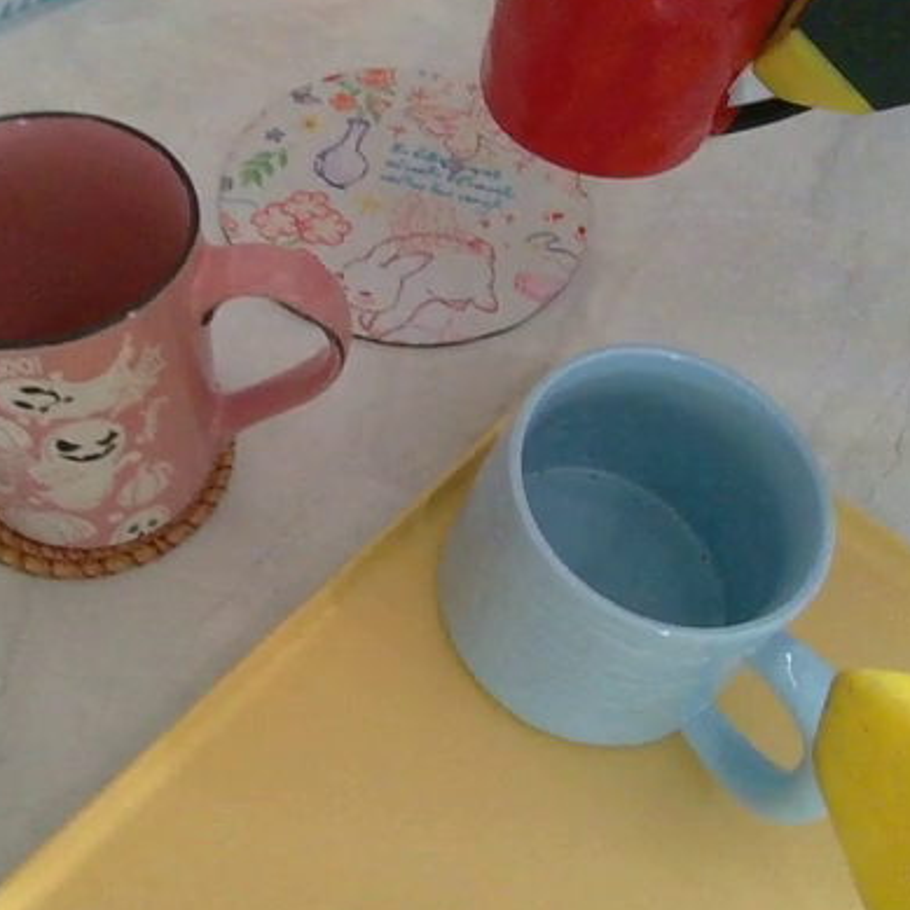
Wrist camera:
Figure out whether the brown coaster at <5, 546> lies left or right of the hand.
Left.
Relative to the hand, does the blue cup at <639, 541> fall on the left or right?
Right.
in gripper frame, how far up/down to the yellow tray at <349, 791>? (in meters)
0.161 m down.
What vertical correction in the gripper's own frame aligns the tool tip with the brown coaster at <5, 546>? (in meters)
0.117 m down.
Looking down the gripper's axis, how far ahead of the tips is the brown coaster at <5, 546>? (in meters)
Approximately 0.190 m.
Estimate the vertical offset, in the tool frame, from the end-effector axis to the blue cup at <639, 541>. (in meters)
0.122 m down.
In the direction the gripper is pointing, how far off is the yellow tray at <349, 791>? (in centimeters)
Approximately 12.6 cm.
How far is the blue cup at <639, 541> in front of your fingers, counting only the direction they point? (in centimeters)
Approximately 19.9 cm.
